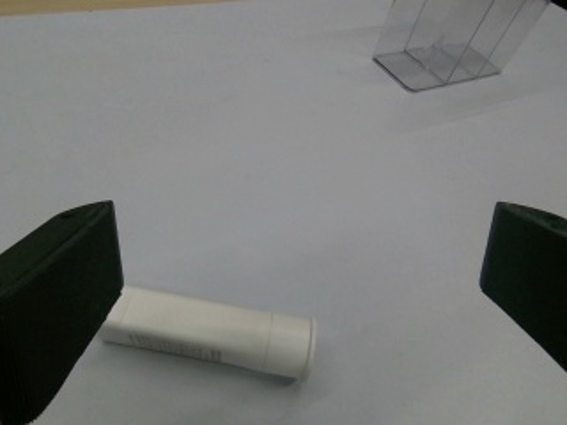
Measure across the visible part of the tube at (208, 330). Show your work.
True span ≈ 2.3 cm
Endpoints: (203, 358), (215, 303)
Span in pixels = √((215 - 203)² + (358 - 303)²) = 56 px
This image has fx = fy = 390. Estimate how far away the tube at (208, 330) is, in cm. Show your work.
Depth = focal length · true span / span in pixels = 390 · 2.3 / 56 = 16.0 cm
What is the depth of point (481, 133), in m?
0.306
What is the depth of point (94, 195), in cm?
21.2
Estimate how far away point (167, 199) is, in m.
0.219
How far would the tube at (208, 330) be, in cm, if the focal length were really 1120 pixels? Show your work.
Depth = focal length · true span / span in pixels = 1120 · 2.3 / 56 = 46.0 cm
